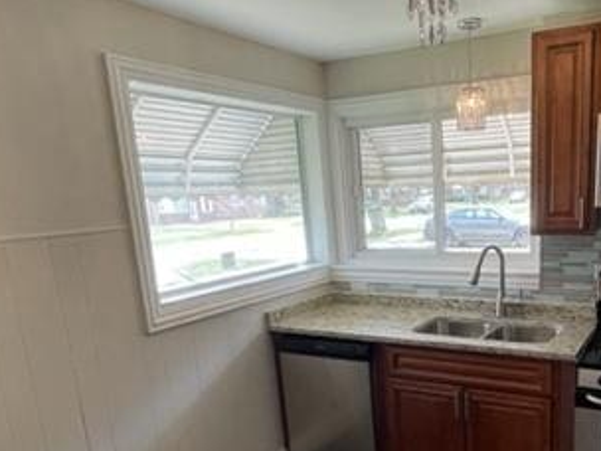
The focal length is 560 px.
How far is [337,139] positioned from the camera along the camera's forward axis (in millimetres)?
3623

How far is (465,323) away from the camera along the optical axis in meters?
3.01

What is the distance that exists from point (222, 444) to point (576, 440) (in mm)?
1751

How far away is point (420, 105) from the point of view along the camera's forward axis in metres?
3.28

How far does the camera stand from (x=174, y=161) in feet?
9.66

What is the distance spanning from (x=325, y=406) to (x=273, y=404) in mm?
359

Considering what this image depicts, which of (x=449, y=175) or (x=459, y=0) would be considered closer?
(x=459, y=0)

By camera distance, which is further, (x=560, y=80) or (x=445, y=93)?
(x=445, y=93)

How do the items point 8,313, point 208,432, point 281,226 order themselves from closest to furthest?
point 8,313, point 208,432, point 281,226

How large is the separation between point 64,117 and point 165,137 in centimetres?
59

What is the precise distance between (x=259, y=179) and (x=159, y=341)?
1205 millimetres

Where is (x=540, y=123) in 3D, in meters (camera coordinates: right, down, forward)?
(1.11, -0.47, 2.48)

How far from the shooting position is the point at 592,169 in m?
2.35

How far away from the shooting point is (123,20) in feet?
8.47

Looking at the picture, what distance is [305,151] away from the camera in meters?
3.68

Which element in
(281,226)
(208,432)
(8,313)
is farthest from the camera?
(281,226)

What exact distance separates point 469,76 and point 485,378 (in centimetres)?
167

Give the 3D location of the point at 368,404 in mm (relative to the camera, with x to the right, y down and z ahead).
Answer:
(356, 932, 2787)

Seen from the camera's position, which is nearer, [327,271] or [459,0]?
[459,0]

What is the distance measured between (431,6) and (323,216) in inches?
84.7

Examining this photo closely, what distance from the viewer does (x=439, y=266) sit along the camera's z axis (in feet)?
10.7

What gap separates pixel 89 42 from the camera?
2.46 m

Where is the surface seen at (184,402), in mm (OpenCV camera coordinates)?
(-525, 843, 2690)
